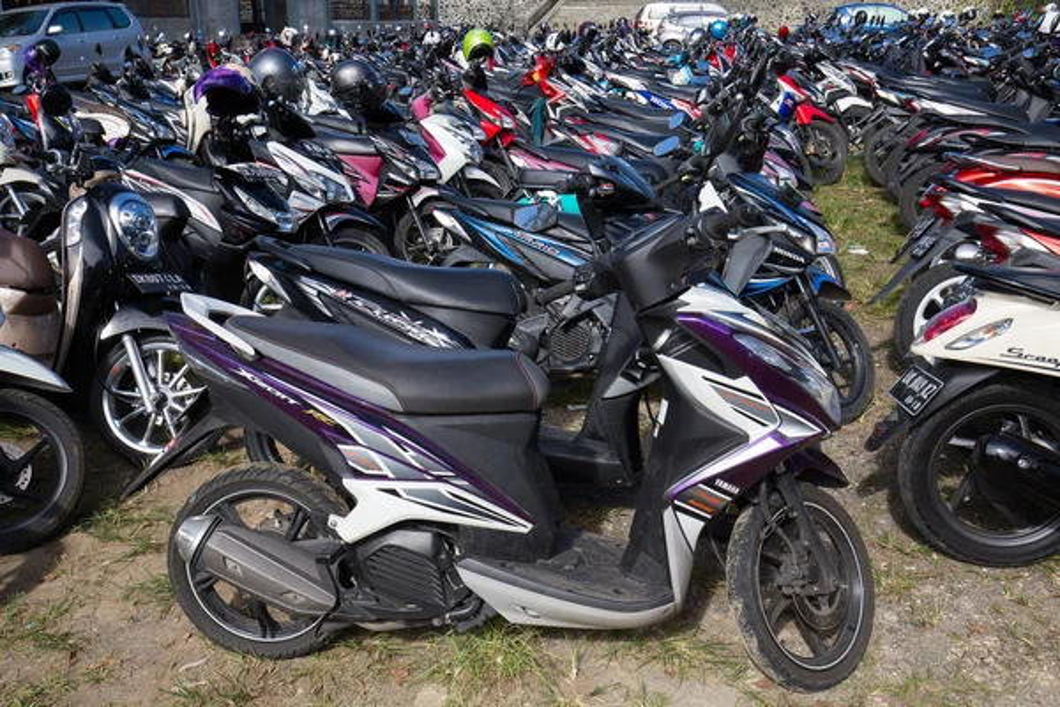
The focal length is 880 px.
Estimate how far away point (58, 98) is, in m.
4.824
